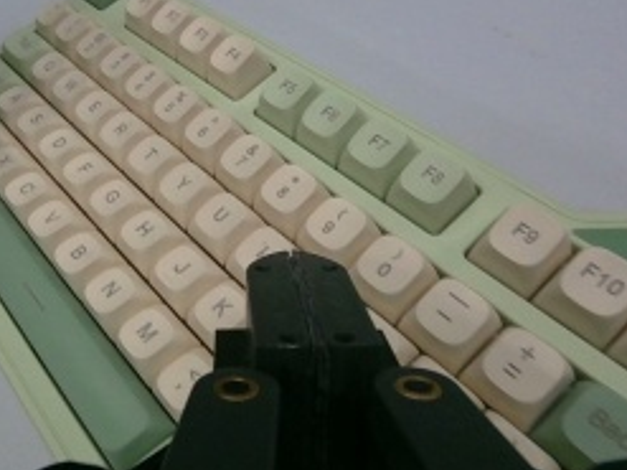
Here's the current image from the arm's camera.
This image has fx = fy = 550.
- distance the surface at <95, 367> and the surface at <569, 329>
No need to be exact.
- 12 cm
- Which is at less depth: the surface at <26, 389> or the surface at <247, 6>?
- the surface at <26, 389>
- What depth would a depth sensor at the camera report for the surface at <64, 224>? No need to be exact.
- 17 cm
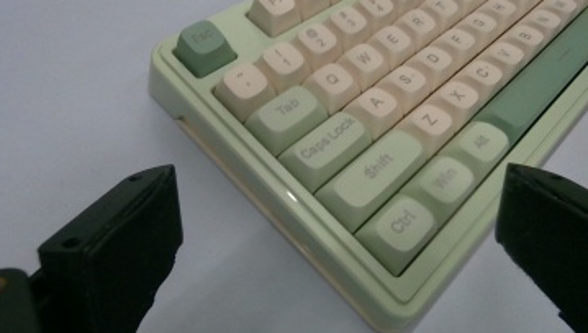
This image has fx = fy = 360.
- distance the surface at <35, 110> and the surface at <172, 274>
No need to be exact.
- 11 cm
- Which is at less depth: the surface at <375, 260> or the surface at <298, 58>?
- the surface at <375, 260>
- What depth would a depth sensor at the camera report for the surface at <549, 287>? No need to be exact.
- 8 cm
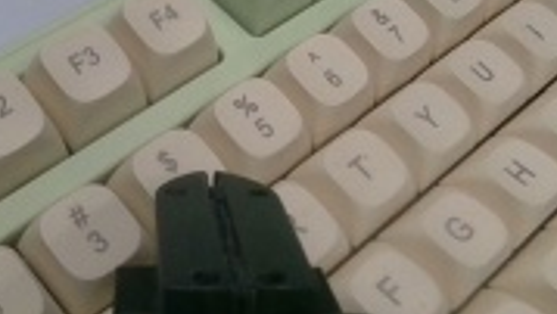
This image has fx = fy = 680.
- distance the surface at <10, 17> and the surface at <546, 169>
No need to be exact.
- 13 cm
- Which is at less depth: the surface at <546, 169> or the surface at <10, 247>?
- the surface at <10, 247>
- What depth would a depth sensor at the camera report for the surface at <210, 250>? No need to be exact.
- 8 cm
